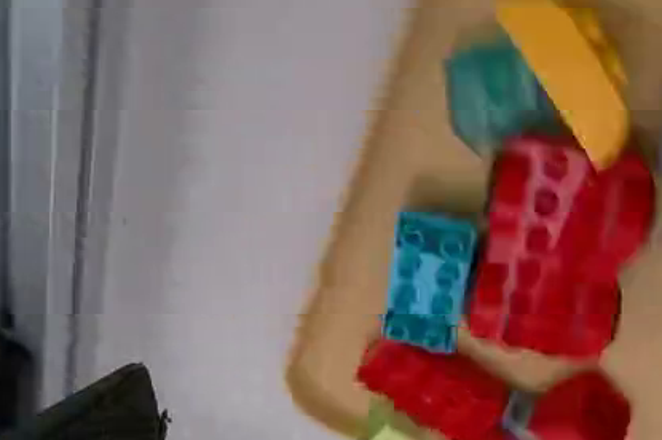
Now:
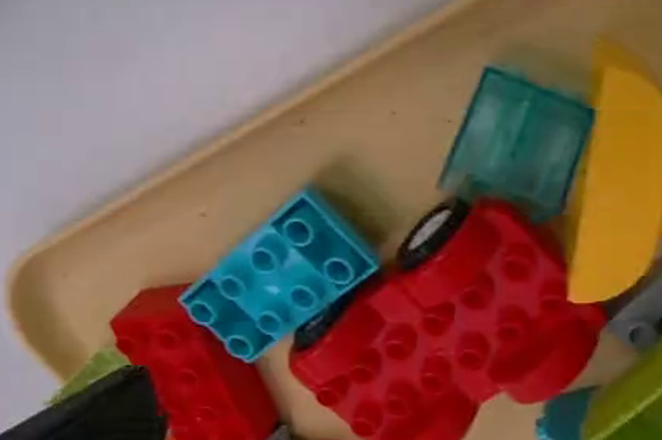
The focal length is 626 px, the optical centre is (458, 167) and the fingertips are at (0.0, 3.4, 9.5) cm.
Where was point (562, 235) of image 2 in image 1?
[572, 128]
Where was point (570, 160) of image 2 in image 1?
[535, 76]
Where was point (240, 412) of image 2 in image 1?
[470, 391]
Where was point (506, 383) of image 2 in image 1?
[610, 253]
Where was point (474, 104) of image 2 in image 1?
[455, 85]
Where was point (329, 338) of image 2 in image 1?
[479, 297]
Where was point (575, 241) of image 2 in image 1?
[572, 125]
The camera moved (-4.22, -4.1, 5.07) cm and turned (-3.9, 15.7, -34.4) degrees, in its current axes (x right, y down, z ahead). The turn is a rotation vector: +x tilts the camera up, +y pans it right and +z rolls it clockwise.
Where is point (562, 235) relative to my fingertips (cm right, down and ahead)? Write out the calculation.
In image 1: (572, 128)
Lens distortion: small
Without the rotation = (572, 128) rotated by (3.9, -15.7, 34.4) degrees = (424, 109)
Disparity in x = 424 − 562 = -138 px
Pixels from centre = 424 − 458 = -34 px
Depth = (focal length × move right − pixels from centre × move ahead) / disparity = (626 × (-4.22) − (-34) × 5.07) / (-138) = (-2641.72 − (-172.38)) / (-138) = -2469.34 / (-138) = 17.9 cm
Right of the camera = (x − centre x) × depth / focal length = (562 − 458) × 17.9 / 626 = 3.0 cm
Down from the camera = (y − centre y) × depth / focal length = (235 − 167) × 17.9 / 626 = 1.9 cm
Offset = (right, down, depth) − fingertips = (3.0, 1.9, 17.9) − (0.0, 3.4, 9.5) = (3.0, -1.5, 8.4) cm
Between the fingers? no
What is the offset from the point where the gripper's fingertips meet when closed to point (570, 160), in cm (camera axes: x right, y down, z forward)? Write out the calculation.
In image 1: (535, 76)
Lens distortion: small
Without the rotation = (535, 76) rotated by (3.9, -15.7, 34.4) degrees = (423, 45)
Disparity in x = 423 − 570 = -147 px
Pixels from centre = 423 − 458 = -35 px
Depth = (focal length × move right − pixels from centre × move ahead) / disparity = (626 × (-4.22) − (-35) × 5.07) / (-147) = (-2641.72 − (-177.45)) / (-147) = -2464.27 / (-147) = 16.8 cm
Right of the camera = (x − centre x) × depth / focal length = (570 − 458) × 16.8 / 626 = 3.0 cm
Down from the camera = (y − centre y) × depth / focal length = (160 − 167) × 16.8 / 626 = -0.2 cm
Offset = (right, down, depth) − fingertips = (3.0, -0.2, 16.8) − (0.0, 3.4, 9.5) = (3.0, -3.6, 7.3) cm
Between the fingers? no
